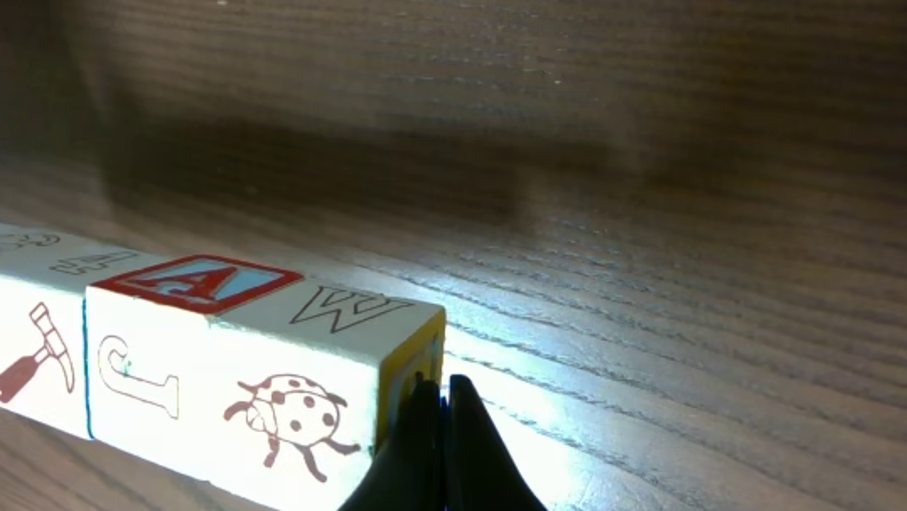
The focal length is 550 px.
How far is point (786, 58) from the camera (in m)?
0.12
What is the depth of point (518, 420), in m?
0.15
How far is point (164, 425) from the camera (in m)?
0.10
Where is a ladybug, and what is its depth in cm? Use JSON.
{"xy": [292, 410], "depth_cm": 8.6}
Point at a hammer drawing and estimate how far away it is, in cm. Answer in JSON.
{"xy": [12, 380], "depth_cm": 11.0}
